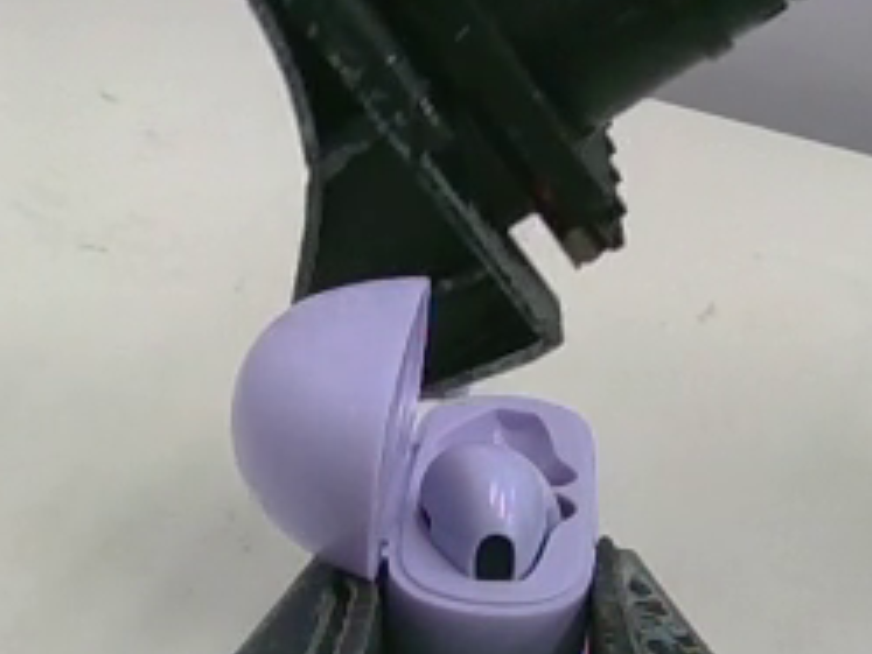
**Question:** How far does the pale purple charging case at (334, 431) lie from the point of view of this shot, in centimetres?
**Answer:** Approximately 12.9 cm.

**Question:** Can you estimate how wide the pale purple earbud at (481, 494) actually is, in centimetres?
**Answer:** Approximately 1.4 cm.

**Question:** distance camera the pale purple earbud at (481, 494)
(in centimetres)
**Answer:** Approximately 13.1 cm.

